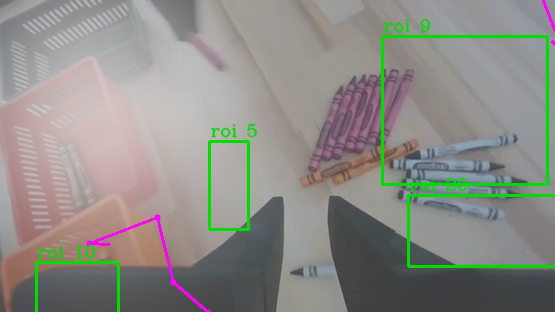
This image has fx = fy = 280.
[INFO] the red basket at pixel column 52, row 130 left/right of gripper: left
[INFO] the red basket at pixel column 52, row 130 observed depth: 31 cm
